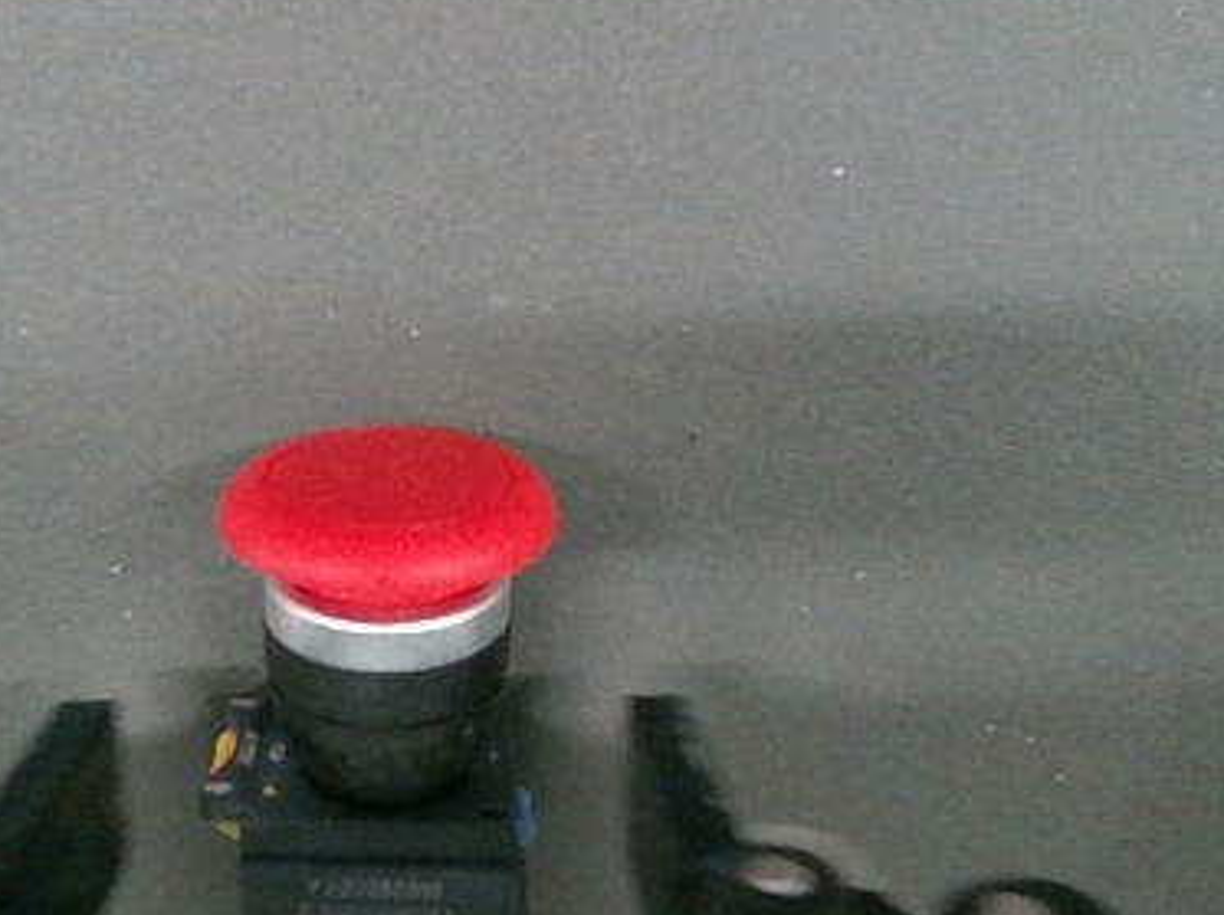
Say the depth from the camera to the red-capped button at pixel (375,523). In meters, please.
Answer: ~0.140 m
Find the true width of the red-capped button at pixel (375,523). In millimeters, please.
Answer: ~38 mm
